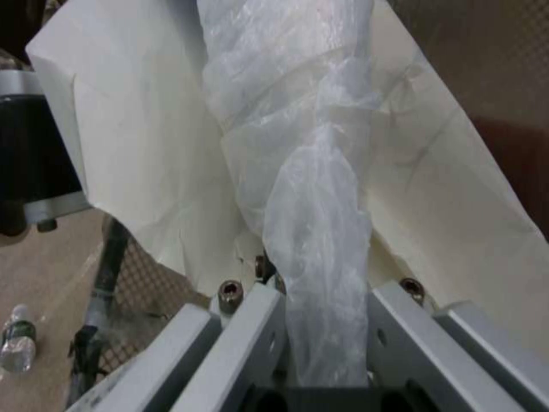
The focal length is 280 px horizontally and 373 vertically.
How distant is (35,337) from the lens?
2.104 feet

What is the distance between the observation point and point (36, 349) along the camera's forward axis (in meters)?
0.623

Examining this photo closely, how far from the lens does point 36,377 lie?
57.8cm

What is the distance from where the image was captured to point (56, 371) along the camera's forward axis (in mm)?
572

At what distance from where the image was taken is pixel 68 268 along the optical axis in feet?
2.458
